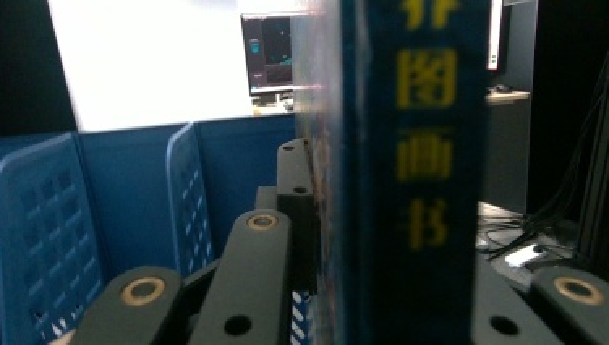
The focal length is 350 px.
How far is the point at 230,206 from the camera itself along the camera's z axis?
26.8 cm

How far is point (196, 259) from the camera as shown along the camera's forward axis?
214 mm

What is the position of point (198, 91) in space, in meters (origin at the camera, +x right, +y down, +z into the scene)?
(-0.471, -0.359, 1.554)

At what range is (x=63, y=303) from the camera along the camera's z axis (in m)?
0.209

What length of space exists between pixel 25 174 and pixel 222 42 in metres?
1.493

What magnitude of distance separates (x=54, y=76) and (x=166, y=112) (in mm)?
534

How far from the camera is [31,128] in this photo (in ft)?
3.312

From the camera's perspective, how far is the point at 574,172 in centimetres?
135.9

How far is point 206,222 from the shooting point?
10.01 inches

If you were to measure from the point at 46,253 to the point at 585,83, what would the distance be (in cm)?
161.3

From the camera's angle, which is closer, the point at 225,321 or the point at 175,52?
the point at 225,321

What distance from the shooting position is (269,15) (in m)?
1.597

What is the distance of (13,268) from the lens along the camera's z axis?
0.567ft

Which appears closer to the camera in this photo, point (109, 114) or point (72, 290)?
point (72, 290)

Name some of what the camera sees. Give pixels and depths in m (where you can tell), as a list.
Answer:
- dividers [39,224]: 0.196 m
- dark blue book [410,175]

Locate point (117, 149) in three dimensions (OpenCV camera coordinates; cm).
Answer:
(-13.3, -1.6, 24.8)

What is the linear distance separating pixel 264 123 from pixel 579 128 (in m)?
1.522

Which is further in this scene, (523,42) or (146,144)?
(523,42)
